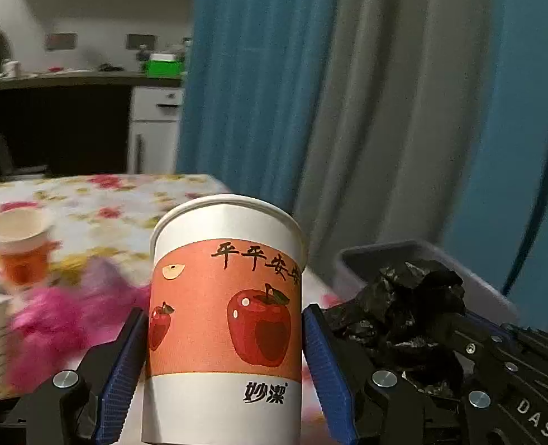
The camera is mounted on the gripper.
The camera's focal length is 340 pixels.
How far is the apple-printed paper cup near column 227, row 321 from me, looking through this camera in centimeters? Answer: 9.1 centimeters
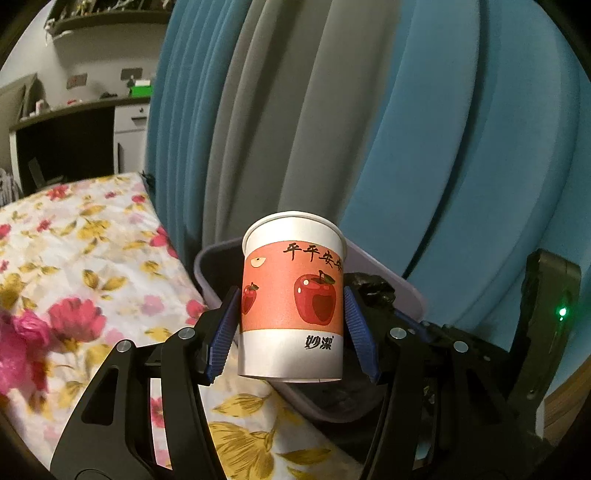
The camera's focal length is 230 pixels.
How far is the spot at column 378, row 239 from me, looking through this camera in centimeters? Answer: 31.9 centimeters
